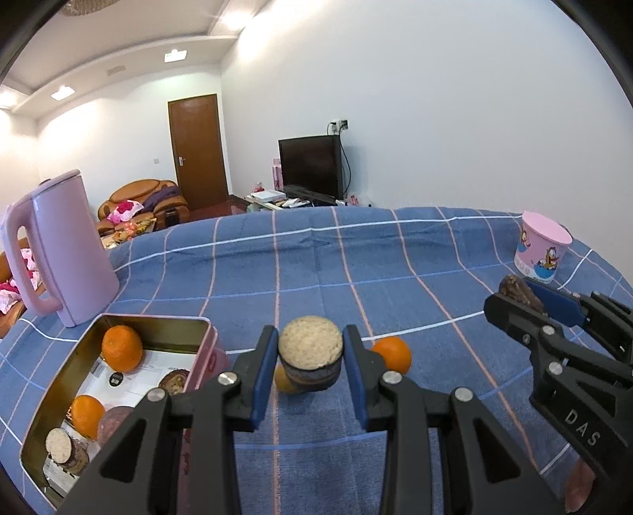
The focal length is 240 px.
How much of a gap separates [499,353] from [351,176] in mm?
1581

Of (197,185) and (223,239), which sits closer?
(223,239)

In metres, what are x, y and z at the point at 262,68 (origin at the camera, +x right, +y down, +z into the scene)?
(-0.518, -2.236, 1.942)

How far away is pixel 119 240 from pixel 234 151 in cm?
255.9

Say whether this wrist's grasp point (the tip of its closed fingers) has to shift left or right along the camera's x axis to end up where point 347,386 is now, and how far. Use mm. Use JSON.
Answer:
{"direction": "right", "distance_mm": 29}

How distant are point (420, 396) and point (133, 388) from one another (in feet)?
0.748

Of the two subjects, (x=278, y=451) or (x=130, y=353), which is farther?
(x=130, y=353)

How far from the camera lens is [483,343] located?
182mm

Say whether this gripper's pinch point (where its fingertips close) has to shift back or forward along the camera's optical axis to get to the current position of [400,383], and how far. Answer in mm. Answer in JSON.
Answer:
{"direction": "back", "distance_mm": 57}

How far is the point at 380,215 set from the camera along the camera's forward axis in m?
0.337

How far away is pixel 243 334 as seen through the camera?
22.6 cm

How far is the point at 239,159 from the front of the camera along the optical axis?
3322 millimetres

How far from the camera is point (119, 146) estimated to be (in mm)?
2577

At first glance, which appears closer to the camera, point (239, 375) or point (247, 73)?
point (239, 375)

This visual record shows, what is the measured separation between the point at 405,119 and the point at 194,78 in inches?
154.96

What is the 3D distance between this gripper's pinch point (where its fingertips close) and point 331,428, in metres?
0.074

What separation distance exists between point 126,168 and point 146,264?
4.000 metres

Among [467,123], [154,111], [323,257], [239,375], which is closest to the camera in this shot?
[239,375]

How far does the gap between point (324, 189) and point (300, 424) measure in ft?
5.382

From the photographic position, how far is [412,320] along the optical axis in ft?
0.739

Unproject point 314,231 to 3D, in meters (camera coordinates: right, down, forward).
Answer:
(0.006, -0.054, 0.329)

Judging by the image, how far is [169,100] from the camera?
2.763 metres

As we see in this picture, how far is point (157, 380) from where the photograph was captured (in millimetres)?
170

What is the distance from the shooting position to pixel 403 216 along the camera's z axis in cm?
33.5

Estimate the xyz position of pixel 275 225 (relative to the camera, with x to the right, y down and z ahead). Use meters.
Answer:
(-0.049, -0.064, 0.337)

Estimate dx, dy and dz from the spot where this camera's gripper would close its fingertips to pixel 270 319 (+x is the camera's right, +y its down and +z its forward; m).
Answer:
(-0.040, 0.016, 0.112)

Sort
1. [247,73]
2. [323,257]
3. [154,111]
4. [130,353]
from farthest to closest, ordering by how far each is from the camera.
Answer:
[154,111] > [247,73] > [323,257] > [130,353]
